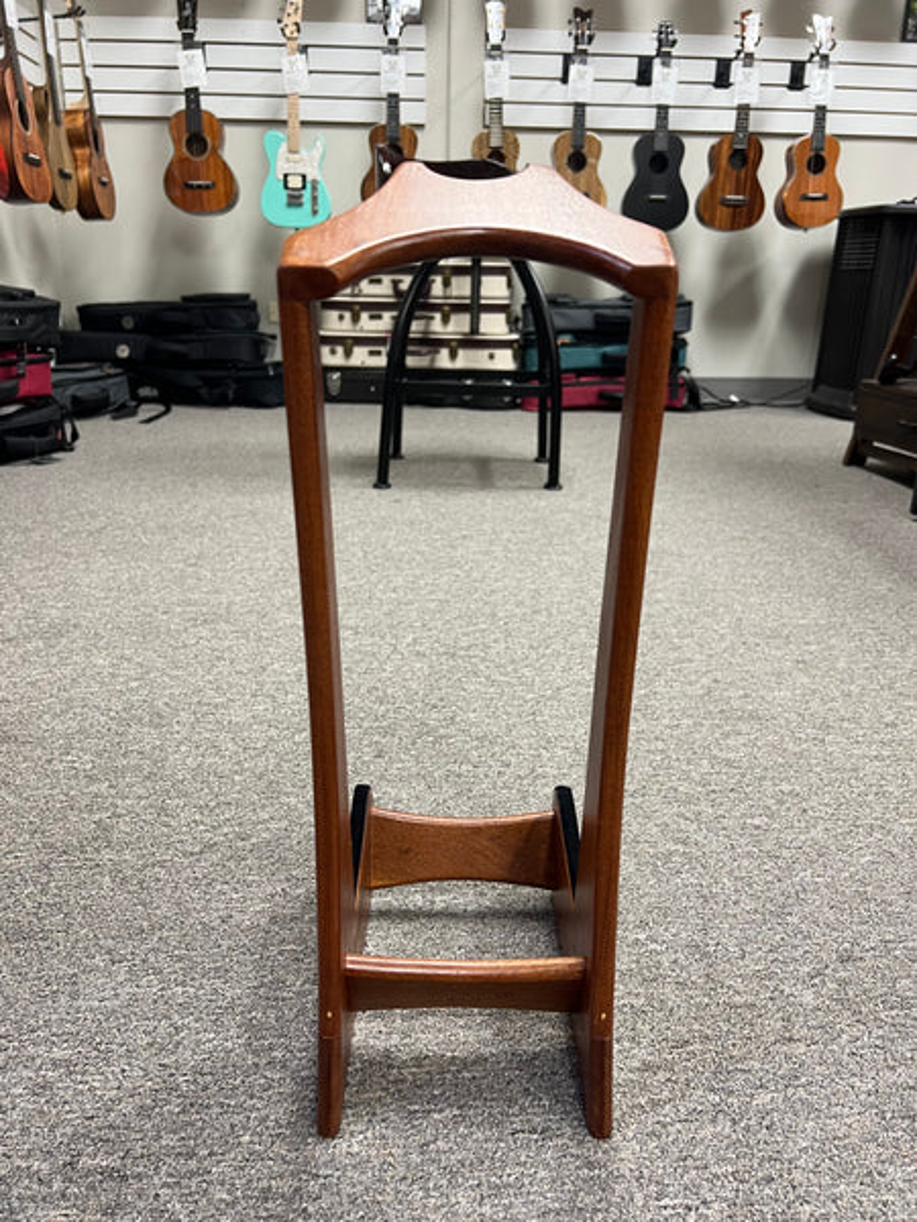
Quick one: depth of the wall-mounted ukulele at 736,149?
Answer: 3.4 m
What length does the wall-mounted ukulele at 736,149 have?
Answer: 0.6 m
